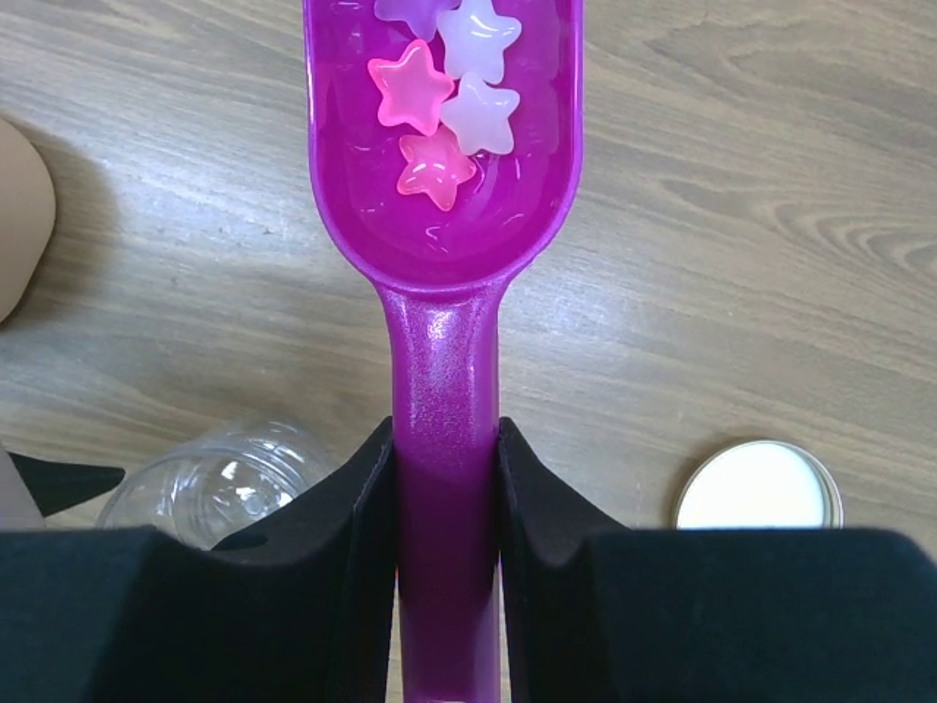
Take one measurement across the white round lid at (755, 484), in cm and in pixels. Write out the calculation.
Actual span ≈ 7.8 cm
Edge pixels: (683, 485), (834, 483)
Span in the image = sqrt((834 - 683)^2 + (485 - 483)^2) = 151 px
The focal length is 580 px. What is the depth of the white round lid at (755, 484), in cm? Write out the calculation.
Depth = focal length * actual span / span in the image = 580 * 7.8 / 151 = 30.0 cm
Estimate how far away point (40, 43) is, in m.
0.240
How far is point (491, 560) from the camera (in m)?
0.124
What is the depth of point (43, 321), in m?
0.250
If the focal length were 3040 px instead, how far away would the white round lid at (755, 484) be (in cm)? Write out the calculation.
Depth = focal length * actual span / span in the image = 3040 * 7.8 / 151 = 157.0 cm
